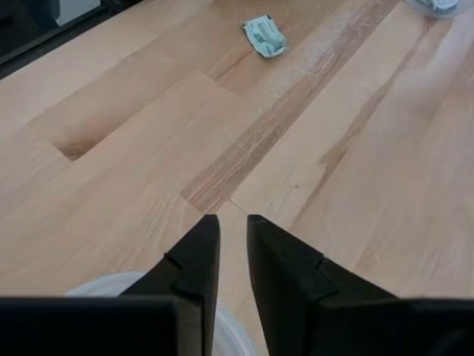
Distance between end-effector fingertips and the pale green packet in millimeters? Digits only. 251
